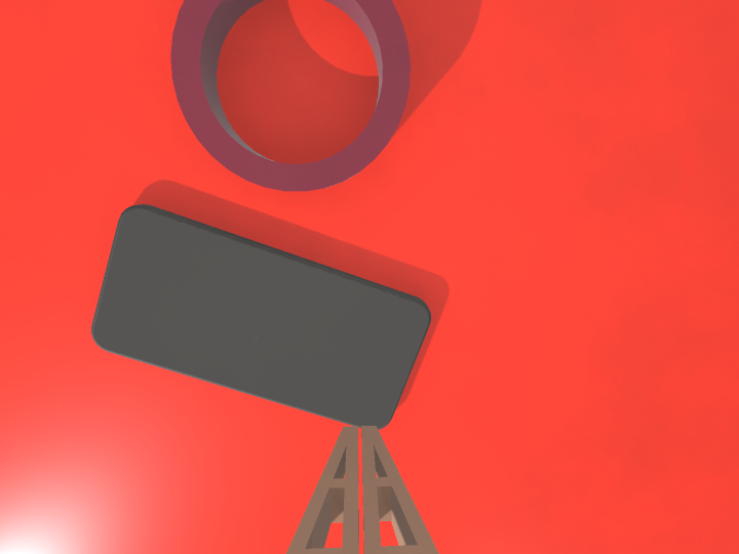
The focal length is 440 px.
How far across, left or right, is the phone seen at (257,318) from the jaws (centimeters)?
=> 5.1 cm left
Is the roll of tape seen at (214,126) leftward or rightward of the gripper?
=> Left
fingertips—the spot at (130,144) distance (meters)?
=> 0.174 m
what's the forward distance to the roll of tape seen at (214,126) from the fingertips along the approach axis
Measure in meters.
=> 0.079 m
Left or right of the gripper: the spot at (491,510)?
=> Right
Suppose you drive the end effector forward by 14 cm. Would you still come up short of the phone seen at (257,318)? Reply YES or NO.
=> NO
